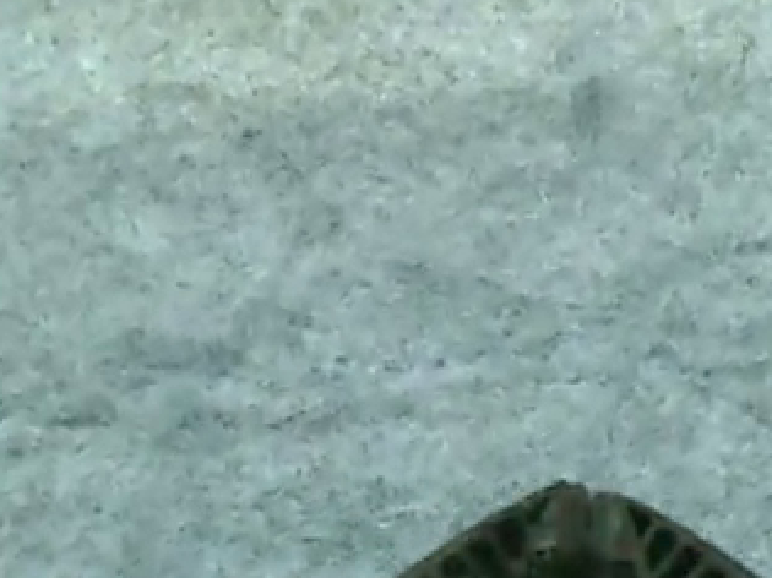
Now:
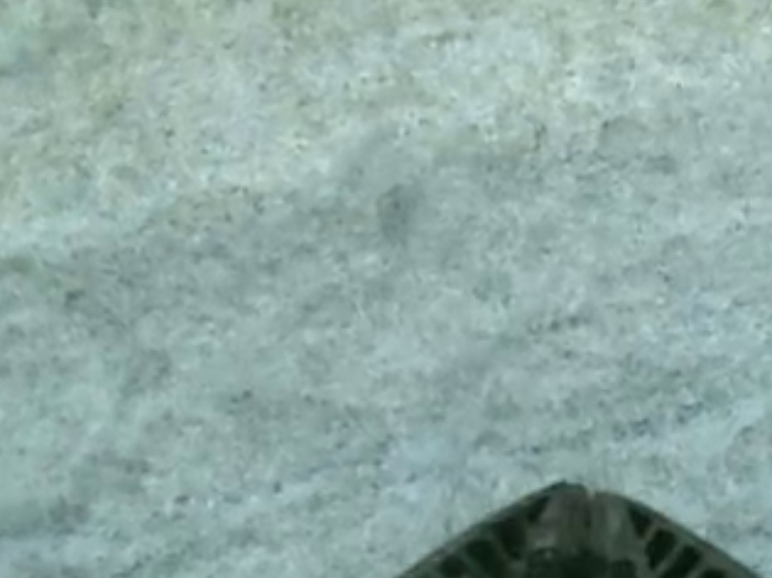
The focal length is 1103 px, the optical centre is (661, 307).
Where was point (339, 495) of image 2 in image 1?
[501, 383]
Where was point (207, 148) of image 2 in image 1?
[402, 5]
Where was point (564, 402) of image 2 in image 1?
[741, 329]
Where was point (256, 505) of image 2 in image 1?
[415, 379]
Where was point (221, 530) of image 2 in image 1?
[378, 398]
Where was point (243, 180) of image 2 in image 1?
[437, 45]
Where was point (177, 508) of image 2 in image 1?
[337, 368]
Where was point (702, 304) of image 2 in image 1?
out of view
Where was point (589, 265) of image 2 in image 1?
out of view
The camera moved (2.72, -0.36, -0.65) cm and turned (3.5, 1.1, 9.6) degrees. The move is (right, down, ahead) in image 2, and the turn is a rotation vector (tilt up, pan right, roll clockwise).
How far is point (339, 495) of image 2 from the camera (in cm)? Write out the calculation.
Match in image 1: (501, 383)
Lens distortion: small
With the camera's turn undone = (501, 383) rotated by (-3.5, -1.1, -9.6) degrees = (499, 479)
Shift in x = 499 - 339 = 160 px
Pixels from centre = 499 - 661 = -162 px
Depth = (focal length * move right - pixels from centre * move ahead) / shift = (1103 * 2.72 - (-162) * (-0.65)) / 160 = (3000.16 - 105.3) / 160 = 2894.86 / 160 = 18.1 cm
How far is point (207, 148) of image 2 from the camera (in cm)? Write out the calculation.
Match in image 1: (402, 5)
Lens distortion: small
With the camera's turn undone = (402, 5) rotated by (-3.5, -1.1, -9.6) degrees = (342, 123)
Shift in x = 342 - 207 = 135 px
Pixels from centre = 342 - 661 = -319 px
Depth = (focal length * move right - pixels from centre * move ahead) / shift = (1103 * 2.72 - (-319) * (-0.65)) / 135 = (3000.16 - 207.35) / 135 = 2792.81 / 135 = 20.7 cm
